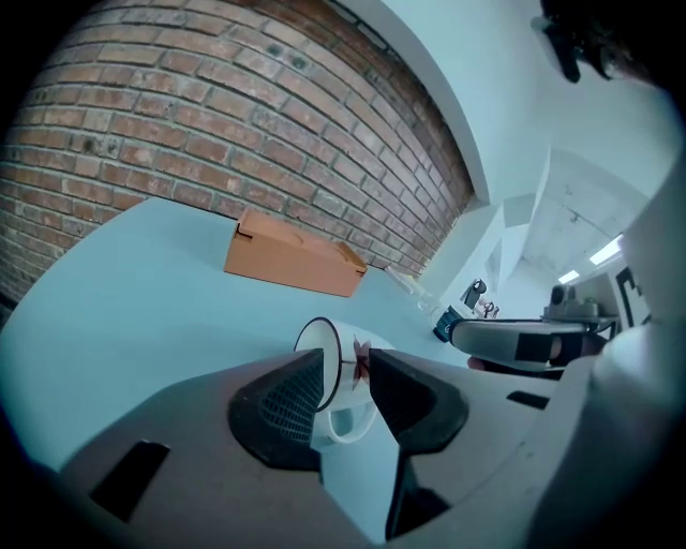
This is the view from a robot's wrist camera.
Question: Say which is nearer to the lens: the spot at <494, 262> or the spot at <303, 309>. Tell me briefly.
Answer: The spot at <303, 309>, I think.

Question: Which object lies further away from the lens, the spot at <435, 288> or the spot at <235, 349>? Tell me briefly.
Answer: The spot at <435, 288> sits farther back.

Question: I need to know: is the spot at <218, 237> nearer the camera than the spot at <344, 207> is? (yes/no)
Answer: yes

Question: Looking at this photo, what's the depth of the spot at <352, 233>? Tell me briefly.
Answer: Estimated at 566 mm.

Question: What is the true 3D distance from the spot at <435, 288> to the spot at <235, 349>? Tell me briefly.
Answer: 985 mm

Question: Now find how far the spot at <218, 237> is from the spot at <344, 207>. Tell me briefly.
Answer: approx 365 mm

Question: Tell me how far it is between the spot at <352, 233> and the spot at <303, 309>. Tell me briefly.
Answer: Approximately 392 mm.

